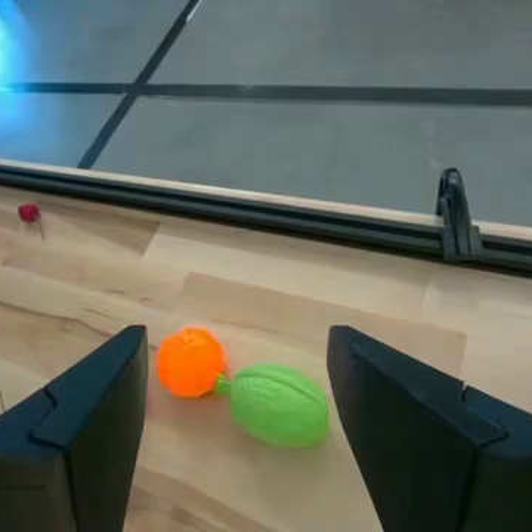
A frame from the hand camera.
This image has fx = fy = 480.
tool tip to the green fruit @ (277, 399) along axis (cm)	16.0
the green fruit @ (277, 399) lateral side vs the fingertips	right
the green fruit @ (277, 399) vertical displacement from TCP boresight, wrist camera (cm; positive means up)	-13.1
